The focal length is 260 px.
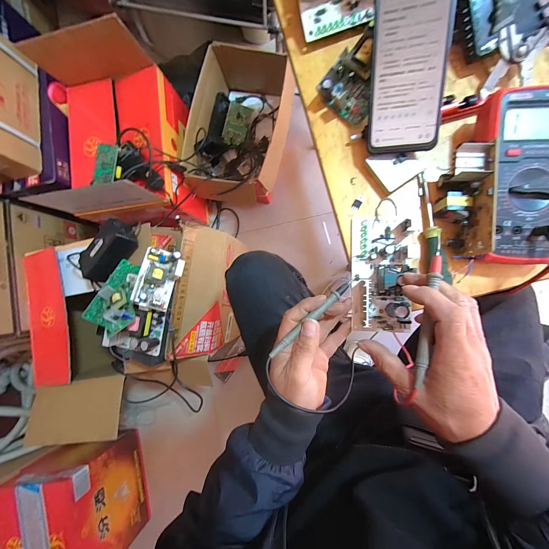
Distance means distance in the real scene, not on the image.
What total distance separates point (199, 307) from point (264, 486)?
409 mm

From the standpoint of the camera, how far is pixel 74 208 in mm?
698

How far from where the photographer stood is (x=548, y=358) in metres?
0.705

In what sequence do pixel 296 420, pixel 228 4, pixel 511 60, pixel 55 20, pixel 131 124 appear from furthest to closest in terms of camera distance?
1. pixel 55 20
2. pixel 228 4
3. pixel 131 124
4. pixel 511 60
5. pixel 296 420

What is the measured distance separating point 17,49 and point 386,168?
93.1cm

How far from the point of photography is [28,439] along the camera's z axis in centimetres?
65.0

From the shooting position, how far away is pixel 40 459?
83.2 centimetres

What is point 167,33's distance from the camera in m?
0.892

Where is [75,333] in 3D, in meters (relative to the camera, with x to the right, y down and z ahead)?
(-0.615, 0.186, 0.808)

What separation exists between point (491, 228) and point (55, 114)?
3.330 ft

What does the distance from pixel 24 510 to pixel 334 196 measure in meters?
1.118

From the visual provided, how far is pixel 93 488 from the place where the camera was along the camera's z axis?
0.743 m

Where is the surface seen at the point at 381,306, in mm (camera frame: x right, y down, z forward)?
(136, 41, 332)

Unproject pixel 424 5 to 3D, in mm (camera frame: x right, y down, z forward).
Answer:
(154, -275, 276)

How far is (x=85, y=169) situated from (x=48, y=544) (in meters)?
1.014

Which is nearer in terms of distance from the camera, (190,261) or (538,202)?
(538,202)

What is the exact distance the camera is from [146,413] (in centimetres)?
93.9

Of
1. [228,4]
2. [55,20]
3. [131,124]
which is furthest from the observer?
[55,20]

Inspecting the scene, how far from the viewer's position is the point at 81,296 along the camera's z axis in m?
0.742

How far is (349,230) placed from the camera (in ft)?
1.136

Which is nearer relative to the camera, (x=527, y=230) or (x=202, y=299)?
(x=527, y=230)

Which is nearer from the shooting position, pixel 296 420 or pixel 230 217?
pixel 296 420

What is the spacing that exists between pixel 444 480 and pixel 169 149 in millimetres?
873
